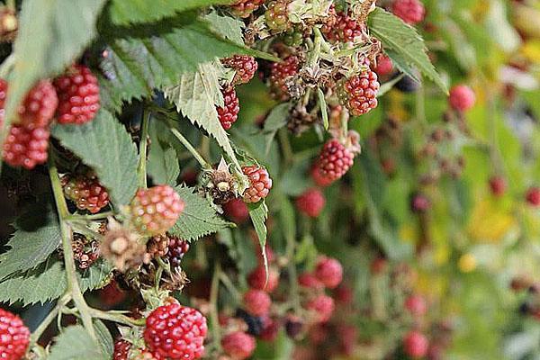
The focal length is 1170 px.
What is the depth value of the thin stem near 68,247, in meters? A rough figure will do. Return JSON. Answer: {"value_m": 0.44}
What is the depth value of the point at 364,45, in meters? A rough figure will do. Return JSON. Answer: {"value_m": 0.48}
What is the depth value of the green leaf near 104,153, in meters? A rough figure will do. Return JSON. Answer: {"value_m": 0.42}
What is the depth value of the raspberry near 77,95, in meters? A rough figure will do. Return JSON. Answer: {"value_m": 0.40}
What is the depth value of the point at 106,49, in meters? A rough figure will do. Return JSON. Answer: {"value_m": 0.43}
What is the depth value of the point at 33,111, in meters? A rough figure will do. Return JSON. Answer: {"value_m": 0.38}
